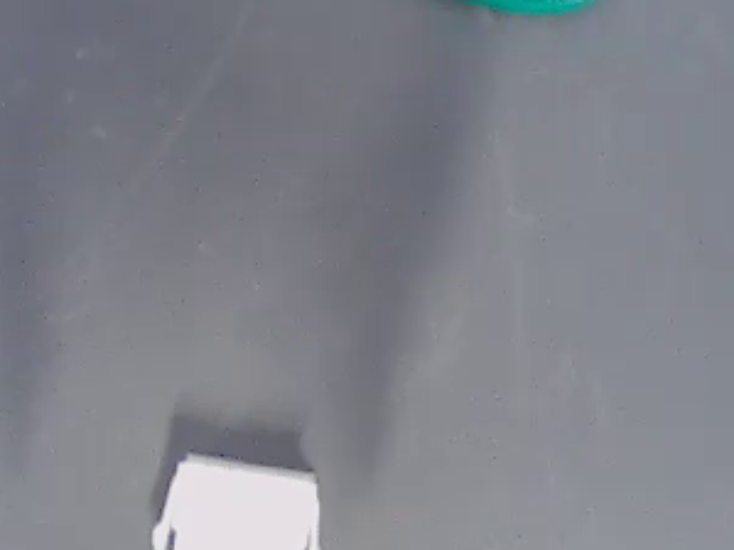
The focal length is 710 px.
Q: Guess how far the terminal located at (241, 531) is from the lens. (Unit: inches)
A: 4.6
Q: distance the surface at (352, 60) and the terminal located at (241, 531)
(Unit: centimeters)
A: 9.6
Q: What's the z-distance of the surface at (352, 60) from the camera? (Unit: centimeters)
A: 14.0
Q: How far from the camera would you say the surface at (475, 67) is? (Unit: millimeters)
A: 143
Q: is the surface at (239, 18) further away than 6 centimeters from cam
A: Yes.
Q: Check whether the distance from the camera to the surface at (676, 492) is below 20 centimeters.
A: Yes.
